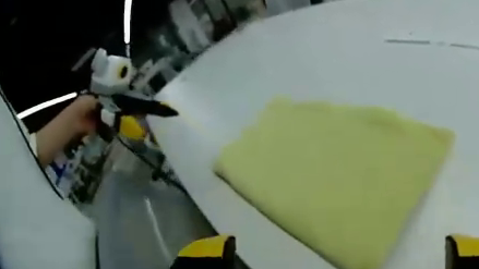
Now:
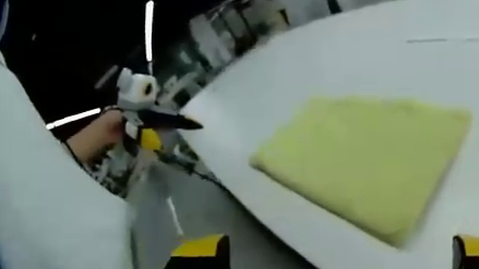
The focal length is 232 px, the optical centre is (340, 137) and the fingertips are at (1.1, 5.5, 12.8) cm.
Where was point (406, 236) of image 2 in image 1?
out of view
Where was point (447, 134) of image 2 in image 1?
[425, 156]
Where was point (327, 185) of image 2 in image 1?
[290, 205]
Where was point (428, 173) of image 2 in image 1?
[401, 202]
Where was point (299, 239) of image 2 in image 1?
[260, 262]
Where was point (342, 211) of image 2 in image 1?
[304, 237]
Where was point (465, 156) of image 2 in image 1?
[444, 182]
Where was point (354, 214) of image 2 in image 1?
[317, 242]
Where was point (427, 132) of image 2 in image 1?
[402, 151]
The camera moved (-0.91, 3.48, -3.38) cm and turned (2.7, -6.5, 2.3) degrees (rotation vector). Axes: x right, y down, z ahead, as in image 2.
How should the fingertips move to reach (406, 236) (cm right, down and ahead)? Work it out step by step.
Match in image 1: out of view, so can't triangulate
Depth ≈ 22.2 cm
Right of the camera ≈ 7.0 cm
Down from the camera ≈ 10.4 cm
From the fingertips = (right, down, depth) − fingertips = (7.0, 10.4, 22.2) − (1.1, 5.5, 12.8) = (5.9, 4.9, 9.4) cm
Would the fingertips close on that exact spot? no
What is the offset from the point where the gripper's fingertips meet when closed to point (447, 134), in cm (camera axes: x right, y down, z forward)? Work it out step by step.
Match in image 1: (425, 156)
Lens distortion: small
Corrected for the turn = (425, 156) rotated by (-2.7, 6.5, -2.3) degrees = (458, 164)
Shift in y = 164 − 134 = 30 px
Pixels from centre = 164 − 137 = 27 px
Depth = (focal length × move down − pixels from centre × move ahead) / shift = (232 × 3.48 − 27 × (-3.38)) / 30 = (807.36 − (-91.26)) / 30 = 898.62 / 30 = 30.0 cm
Right of the camera ≈ 15.1 cm
Down from the camera ≈ -0.5 cm
From the fingertips = (right, down, depth) − fingertips = (15.1, -0.5, 30.0) − (1.1, 5.5, 12.8) = (14.0, -6.0, 17.2) cm
Would the fingertips close on that exact spot? no
